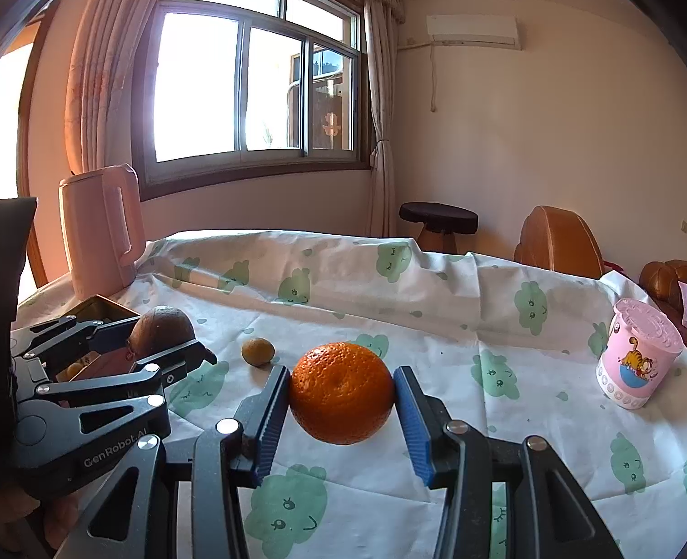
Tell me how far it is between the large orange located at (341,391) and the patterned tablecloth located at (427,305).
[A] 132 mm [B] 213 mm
[B]
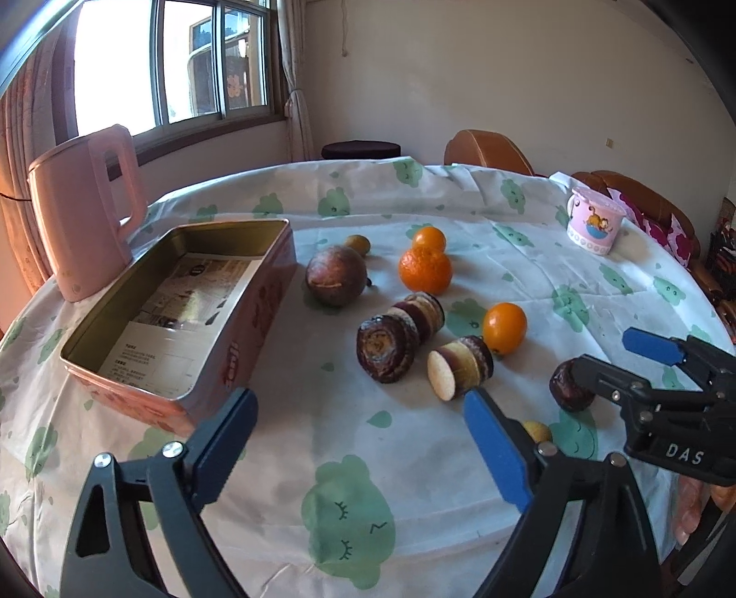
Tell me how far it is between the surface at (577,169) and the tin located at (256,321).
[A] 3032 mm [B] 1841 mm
[A]
